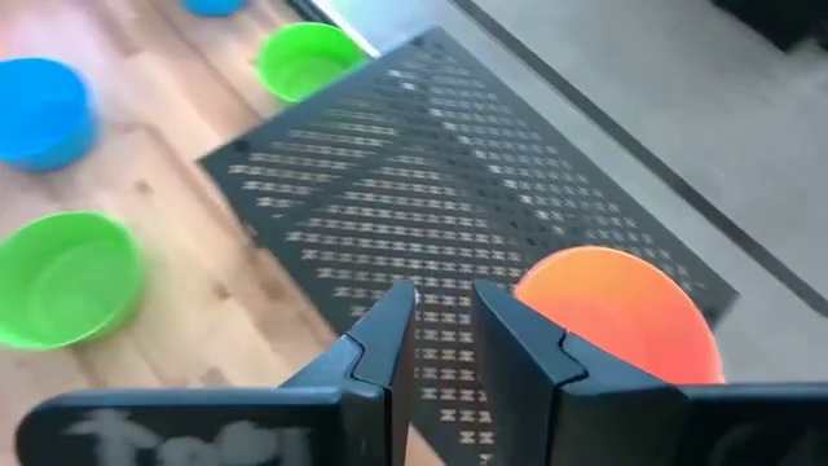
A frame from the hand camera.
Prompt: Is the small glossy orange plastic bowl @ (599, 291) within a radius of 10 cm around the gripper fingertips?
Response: No

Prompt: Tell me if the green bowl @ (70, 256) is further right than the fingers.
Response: No

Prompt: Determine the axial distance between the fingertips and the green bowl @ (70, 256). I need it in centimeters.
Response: Roughly 26.2 cm.

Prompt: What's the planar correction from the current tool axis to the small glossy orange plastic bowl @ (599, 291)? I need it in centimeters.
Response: Right: 9.9 cm and down: 6.5 cm.

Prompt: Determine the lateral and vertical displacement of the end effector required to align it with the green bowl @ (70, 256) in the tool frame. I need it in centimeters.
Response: Left: 33.3 cm and down: 10.5 cm.

